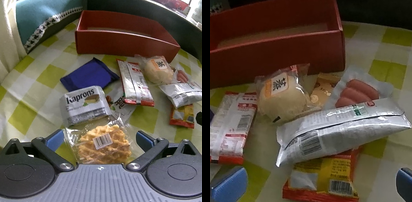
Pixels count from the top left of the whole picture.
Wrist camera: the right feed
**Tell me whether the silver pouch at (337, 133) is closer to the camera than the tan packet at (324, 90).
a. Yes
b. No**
a. Yes

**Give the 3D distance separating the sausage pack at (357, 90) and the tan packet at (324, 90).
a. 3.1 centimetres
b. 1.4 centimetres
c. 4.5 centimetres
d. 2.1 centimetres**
c. 4.5 centimetres

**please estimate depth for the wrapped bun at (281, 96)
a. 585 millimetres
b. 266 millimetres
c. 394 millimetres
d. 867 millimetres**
b. 266 millimetres

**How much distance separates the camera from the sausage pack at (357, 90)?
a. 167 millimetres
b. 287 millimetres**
b. 287 millimetres

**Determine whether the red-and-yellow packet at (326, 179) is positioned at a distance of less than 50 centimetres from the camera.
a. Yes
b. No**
a. Yes

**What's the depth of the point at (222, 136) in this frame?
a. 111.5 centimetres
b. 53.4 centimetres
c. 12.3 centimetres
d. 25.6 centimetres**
d. 25.6 centimetres

